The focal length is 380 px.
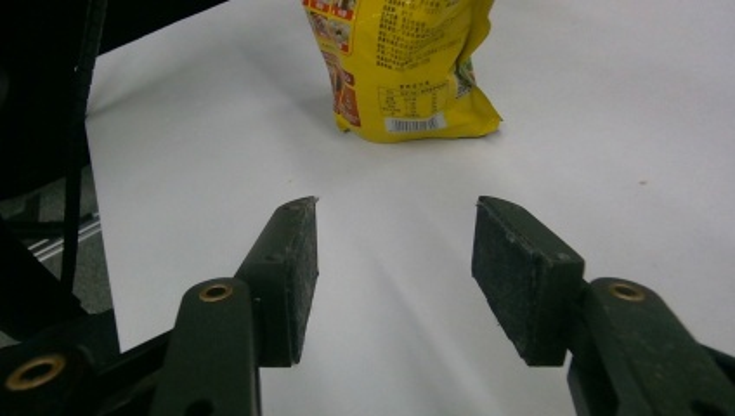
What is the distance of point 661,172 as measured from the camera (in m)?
0.18

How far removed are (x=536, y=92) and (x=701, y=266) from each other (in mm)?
127

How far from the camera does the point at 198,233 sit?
0.21 metres

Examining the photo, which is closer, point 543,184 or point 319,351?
point 319,351

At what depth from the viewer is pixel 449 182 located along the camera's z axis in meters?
0.20

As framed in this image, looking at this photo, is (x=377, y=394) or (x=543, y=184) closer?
(x=377, y=394)

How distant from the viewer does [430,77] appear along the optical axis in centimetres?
17.8

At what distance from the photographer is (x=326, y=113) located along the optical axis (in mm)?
255

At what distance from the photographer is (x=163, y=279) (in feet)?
0.66

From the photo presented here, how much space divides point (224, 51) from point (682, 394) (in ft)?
1.17

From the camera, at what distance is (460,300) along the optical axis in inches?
6.55

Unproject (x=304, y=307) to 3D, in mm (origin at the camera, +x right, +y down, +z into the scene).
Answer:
(-14, 22, 82)

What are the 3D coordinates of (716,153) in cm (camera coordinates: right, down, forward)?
(17.4, -2.7, 18.6)

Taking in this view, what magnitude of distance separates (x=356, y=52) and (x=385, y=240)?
0.09m

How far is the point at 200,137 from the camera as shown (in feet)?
0.86

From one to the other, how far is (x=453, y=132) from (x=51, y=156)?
4.321 feet
